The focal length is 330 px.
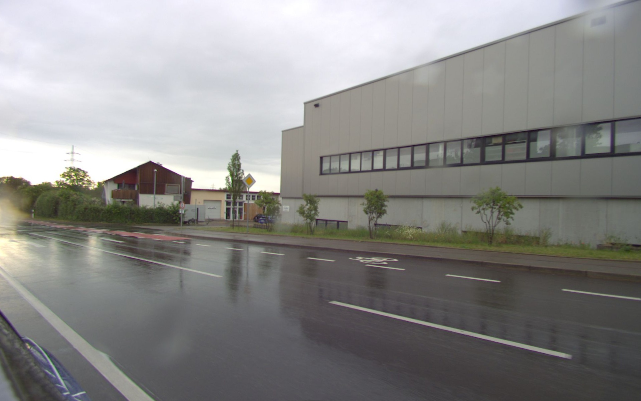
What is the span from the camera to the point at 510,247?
11350mm

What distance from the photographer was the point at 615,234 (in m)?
11.4

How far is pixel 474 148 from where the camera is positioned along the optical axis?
17.1 metres

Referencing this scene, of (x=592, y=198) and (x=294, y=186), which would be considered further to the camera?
(x=294, y=186)

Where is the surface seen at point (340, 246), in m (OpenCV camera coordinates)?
(0.86, 1.58, 11.47)

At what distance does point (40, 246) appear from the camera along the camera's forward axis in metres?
12.5

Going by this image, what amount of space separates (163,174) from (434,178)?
42475 mm

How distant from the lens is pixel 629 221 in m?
12.6

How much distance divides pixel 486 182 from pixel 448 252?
843 centimetres

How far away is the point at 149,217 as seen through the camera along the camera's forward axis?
3863 cm

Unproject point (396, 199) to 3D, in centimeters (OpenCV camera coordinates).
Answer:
(498, 3, 2042)

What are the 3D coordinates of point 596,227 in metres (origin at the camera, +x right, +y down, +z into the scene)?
(11.27, 1.09, 13.36)

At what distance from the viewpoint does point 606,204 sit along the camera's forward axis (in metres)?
13.2

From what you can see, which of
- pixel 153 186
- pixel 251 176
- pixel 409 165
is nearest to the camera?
pixel 251 176

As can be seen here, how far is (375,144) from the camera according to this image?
71.1 ft

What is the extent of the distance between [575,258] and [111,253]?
42.6ft

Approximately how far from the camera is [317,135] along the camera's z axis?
25857 millimetres

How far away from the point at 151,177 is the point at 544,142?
47.7 m

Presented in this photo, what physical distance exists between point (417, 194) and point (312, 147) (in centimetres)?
1020

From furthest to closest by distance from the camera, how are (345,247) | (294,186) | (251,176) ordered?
(294,186) > (251,176) > (345,247)

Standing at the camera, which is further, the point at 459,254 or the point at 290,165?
the point at 290,165

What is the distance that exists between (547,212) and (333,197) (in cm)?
1342
